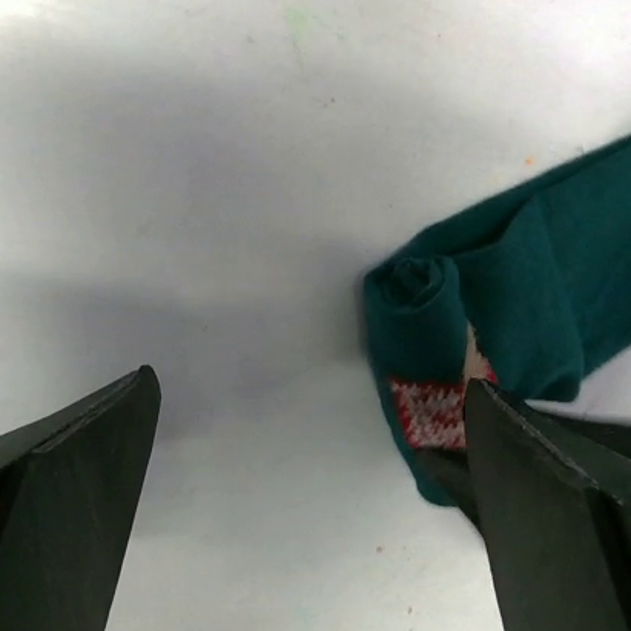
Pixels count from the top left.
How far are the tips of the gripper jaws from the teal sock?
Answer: Roughly 4.6 inches.
